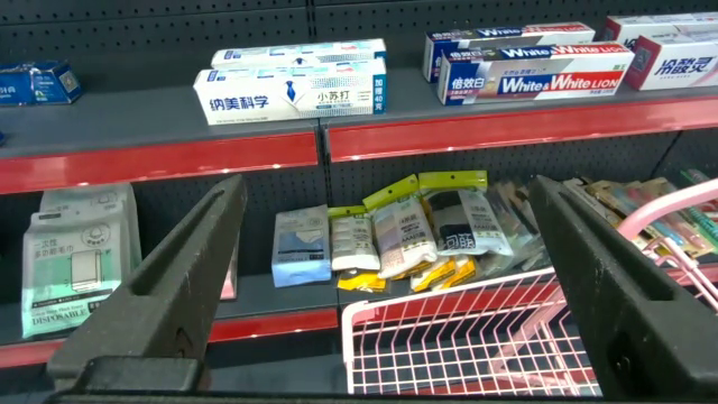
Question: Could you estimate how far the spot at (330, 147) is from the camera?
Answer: 0.436 meters

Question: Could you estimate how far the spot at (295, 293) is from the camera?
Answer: 0.755 meters

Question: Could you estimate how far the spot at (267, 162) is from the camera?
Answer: 0.437 meters

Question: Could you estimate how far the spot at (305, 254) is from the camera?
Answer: 0.763 meters

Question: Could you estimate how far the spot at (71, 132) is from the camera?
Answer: 0.436 meters

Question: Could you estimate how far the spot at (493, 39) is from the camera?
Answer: 0.487 meters

